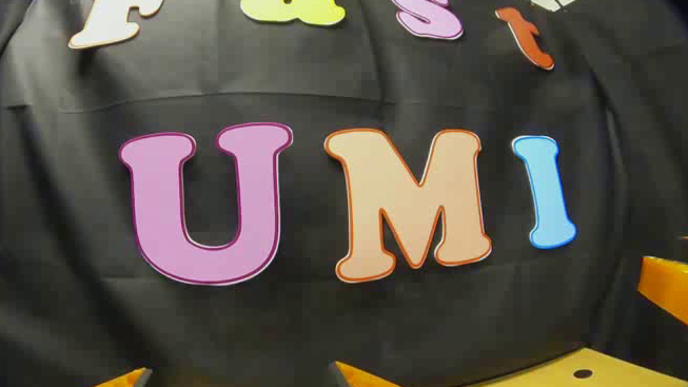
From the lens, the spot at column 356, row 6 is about 27.5 inches away.
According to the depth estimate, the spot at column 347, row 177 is 23.6 inches from the camera.
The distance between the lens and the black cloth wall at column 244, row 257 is 21.2 inches.
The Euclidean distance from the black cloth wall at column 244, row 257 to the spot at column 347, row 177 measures 9.4 inches.
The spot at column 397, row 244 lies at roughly 24.0 inches from the camera.
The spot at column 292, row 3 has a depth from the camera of 25.8 inches.
